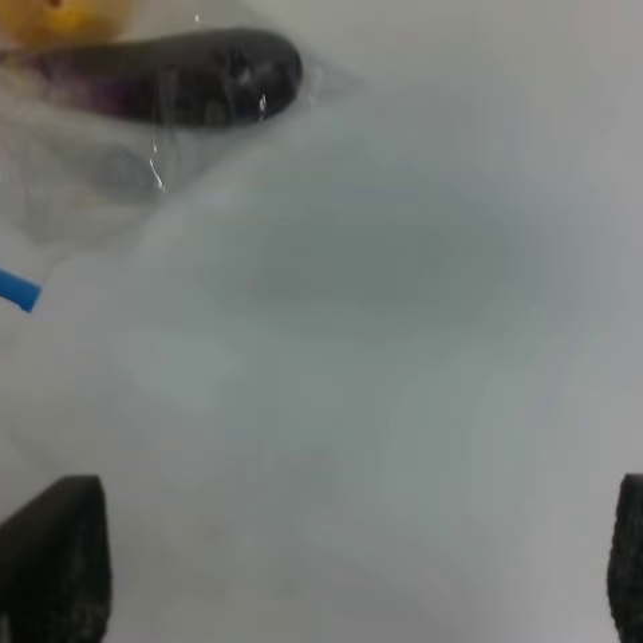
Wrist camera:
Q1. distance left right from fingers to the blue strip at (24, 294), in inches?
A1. 4.6 inches left

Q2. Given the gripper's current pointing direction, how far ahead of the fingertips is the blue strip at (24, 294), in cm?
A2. 18.5 centimetres

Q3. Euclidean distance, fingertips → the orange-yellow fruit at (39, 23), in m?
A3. 0.425 metres

